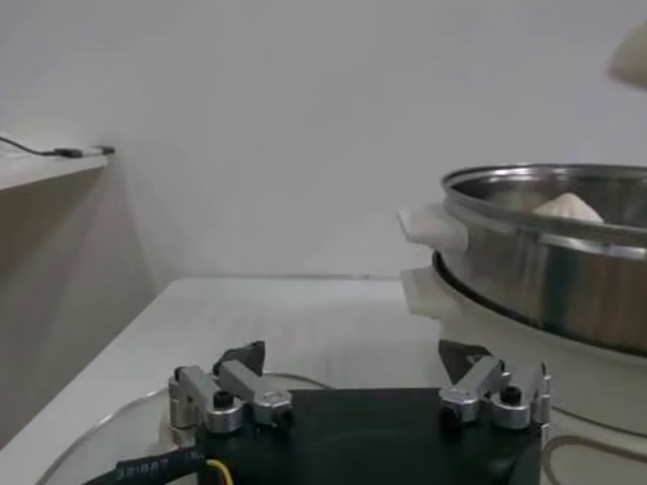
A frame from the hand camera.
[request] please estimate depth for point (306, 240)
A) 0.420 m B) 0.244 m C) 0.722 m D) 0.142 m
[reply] C
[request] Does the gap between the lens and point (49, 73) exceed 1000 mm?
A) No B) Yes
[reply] A
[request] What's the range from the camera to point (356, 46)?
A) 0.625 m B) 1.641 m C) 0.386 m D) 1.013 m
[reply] A
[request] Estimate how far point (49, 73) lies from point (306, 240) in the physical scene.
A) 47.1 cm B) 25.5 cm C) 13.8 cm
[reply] A
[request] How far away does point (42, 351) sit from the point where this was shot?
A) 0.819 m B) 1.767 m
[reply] A
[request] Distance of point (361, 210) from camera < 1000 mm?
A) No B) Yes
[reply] B
